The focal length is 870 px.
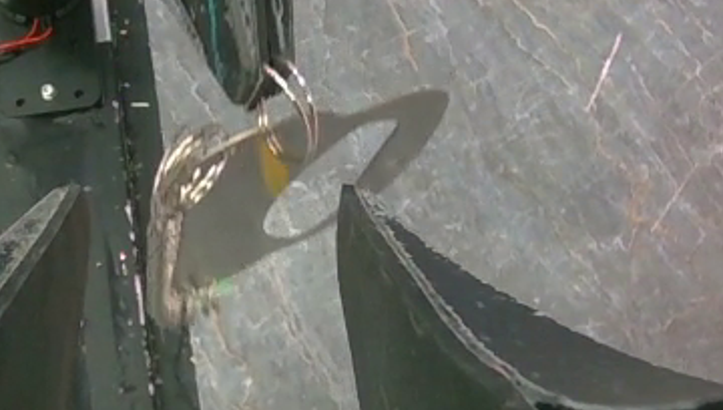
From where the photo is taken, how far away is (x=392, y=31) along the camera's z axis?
621mm

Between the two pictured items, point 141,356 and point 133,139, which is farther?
point 133,139

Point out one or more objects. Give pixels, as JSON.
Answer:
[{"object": "keyring", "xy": [213, 191]}]

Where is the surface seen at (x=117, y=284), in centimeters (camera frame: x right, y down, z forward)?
(-15.5, 5.0, 54.2)

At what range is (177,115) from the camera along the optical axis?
0.58m

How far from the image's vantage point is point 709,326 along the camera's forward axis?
0.59m

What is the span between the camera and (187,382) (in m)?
0.54

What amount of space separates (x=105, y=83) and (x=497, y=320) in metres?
0.53

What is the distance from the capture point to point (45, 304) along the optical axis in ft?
0.34

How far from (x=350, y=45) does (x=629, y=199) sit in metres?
0.21

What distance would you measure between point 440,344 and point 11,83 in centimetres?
54.2

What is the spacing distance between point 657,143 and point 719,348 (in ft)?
0.44

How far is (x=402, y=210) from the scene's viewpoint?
58.4 centimetres

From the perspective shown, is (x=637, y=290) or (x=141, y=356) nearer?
(x=141, y=356)

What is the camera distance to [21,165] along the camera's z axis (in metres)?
0.55

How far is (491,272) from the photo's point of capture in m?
0.58

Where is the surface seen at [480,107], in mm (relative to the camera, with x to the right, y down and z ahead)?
(80, -68, 613)
